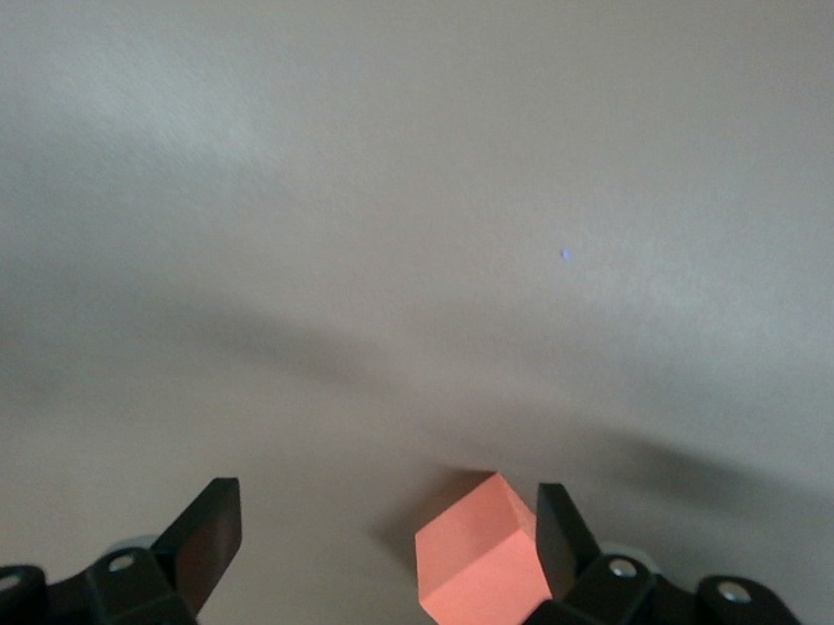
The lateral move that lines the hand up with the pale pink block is 0.037 m right.
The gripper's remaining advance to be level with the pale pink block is 0.067 m.
